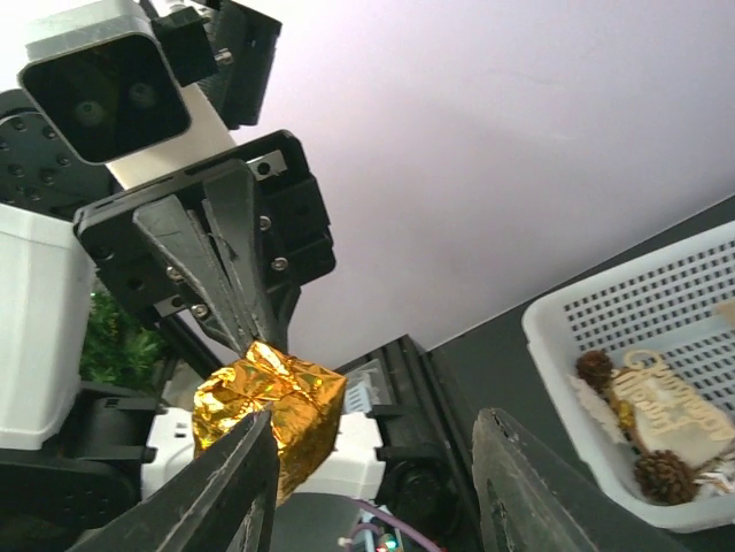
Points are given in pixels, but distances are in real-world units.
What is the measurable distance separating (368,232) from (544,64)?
1.050 feet

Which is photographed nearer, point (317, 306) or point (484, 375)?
point (484, 375)

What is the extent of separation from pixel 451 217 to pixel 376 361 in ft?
0.843

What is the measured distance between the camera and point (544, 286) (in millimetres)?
738

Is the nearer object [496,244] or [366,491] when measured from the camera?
[366,491]

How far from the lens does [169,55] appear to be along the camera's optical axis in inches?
5.91

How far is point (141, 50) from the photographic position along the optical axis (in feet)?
0.454

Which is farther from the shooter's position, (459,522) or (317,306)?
(317,306)

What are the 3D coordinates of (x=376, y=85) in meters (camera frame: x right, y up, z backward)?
(0.017, 0.240, -0.562)

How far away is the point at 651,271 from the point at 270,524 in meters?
0.524

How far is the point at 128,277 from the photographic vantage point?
190mm

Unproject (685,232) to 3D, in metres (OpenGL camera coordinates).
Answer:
(0.466, 0.065, -0.643)

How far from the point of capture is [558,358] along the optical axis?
1.567ft

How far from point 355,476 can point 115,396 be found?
21.4 centimetres

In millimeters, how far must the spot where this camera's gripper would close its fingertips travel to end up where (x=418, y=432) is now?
344

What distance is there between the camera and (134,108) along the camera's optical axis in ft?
0.496

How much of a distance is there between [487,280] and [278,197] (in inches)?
22.23

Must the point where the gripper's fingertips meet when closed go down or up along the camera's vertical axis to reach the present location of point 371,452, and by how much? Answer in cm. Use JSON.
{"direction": "down", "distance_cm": 11.7}

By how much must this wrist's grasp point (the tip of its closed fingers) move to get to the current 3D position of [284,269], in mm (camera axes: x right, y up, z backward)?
(-37, 37, -101)

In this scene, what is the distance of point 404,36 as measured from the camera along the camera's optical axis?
541 millimetres

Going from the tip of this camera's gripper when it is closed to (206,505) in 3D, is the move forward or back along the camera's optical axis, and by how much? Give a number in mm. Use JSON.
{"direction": "back", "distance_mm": 38}

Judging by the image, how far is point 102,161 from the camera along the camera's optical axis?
15.9cm

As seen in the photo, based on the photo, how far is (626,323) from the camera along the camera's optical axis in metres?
0.508

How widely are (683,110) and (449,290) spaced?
0.418 metres

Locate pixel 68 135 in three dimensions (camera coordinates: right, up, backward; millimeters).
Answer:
(-98, 47, -148)

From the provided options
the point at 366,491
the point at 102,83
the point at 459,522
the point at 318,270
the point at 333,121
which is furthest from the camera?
the point at 333,121

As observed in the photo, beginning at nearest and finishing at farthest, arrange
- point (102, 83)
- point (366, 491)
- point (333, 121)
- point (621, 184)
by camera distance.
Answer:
point (102, 83) < point (366, 491) < point (333, 121) < point (621, 184)
